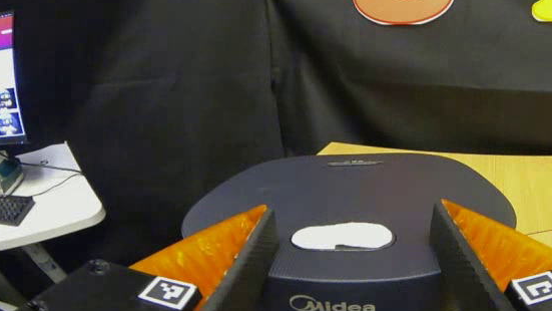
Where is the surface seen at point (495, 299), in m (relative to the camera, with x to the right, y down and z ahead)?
(0.055, 0.052, 0.067)

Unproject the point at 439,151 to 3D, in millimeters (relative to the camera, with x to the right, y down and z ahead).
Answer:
(400, 5, 717)

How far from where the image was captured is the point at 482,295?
0.075m

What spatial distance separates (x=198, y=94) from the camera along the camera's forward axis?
0.882 metres

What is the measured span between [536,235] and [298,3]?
2.735ft

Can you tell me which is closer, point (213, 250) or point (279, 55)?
point (213, 250)

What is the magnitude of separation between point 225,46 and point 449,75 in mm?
615

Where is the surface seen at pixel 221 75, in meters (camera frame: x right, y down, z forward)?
(-0.163, -0.251, 0.889)

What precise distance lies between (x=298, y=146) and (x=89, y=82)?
659mm

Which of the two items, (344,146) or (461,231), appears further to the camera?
(344,146)

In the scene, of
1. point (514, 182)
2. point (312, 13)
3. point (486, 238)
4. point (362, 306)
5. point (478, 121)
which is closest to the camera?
point (486, 238)

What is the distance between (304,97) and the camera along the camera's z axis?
0.912 m

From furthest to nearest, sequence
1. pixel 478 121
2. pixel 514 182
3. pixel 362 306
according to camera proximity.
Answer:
1. pixel 478 121
2. pixel 514 182
3. pixel 362 306

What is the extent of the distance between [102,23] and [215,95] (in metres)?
0.403

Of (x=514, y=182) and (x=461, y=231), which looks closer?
(x=461, y=231)

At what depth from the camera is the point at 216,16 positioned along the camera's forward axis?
81.5 centimetres

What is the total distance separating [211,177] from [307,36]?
1.836 feet

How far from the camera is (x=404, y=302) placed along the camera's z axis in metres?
0.122

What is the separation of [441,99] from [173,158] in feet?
2.463

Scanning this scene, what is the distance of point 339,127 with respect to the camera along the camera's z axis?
2.903 ft

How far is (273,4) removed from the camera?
0.845m

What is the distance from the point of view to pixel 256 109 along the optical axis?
3.216 ft

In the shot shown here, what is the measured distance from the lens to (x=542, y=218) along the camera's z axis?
0.377 metres
